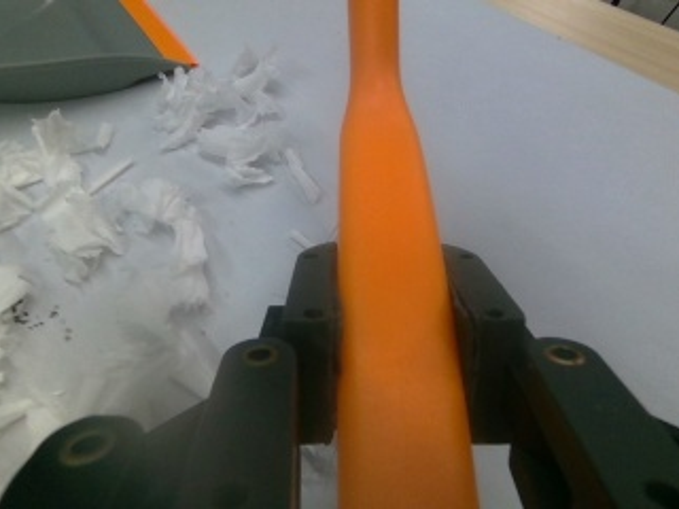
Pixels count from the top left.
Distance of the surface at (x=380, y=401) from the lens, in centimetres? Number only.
7
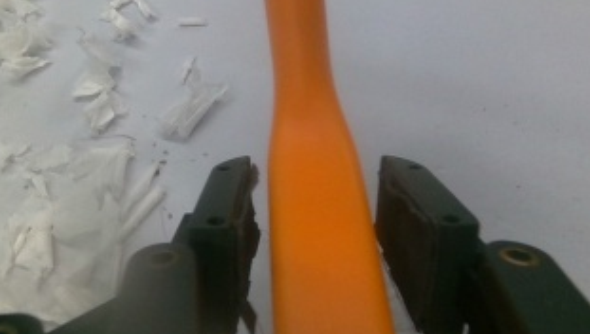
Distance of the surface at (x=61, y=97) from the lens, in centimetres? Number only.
20
